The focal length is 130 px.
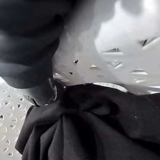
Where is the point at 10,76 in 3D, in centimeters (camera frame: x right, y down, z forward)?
(-3.0, -0.2, 5.9)

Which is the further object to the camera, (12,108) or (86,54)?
(12,108)

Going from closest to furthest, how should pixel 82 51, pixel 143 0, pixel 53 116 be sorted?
pixel 143 0, pixel 82 51, pixel 53 116

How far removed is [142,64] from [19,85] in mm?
59

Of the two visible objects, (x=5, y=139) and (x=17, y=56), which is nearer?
(x=17, y=56)

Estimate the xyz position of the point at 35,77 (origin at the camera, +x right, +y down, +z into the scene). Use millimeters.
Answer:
(-21, -1, 64)

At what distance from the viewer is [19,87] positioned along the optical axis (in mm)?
69

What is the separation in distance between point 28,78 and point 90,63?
33mm

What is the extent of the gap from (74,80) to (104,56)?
0.122ft

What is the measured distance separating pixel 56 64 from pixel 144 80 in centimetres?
5.2

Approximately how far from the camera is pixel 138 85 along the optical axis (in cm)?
7.4

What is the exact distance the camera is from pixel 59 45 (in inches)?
2.72

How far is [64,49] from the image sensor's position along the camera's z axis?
70 millimetres

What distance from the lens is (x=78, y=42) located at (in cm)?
6.3

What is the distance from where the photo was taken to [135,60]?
0.059 meters

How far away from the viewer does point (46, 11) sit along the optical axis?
0.151ft

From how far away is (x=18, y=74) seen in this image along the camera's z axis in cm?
5.9
